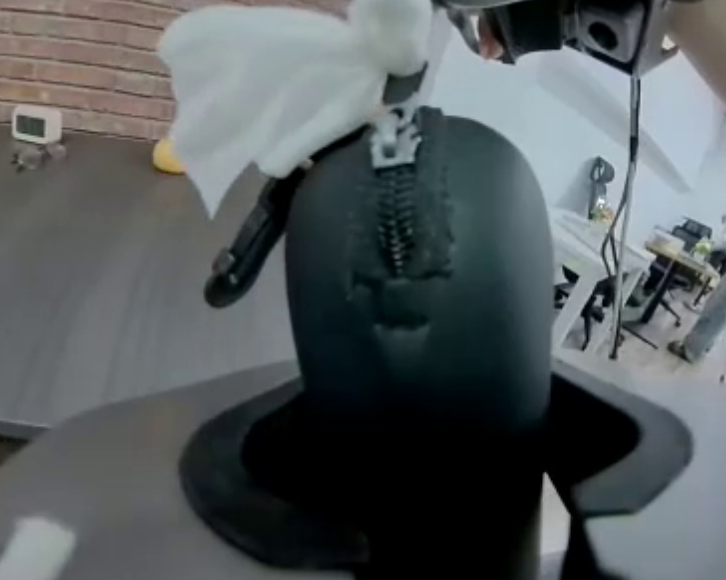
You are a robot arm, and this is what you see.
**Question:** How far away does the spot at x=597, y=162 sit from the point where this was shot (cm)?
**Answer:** The depth is 149.2 centimeters.

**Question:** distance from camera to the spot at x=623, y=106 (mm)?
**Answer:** About 1097 millimeters.

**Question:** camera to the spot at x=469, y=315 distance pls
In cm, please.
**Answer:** That's 7.4 centimeters.

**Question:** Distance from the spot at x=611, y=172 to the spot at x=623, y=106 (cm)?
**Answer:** It comes to 54.8 centimeters.

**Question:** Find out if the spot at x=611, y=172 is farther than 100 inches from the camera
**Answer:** No.

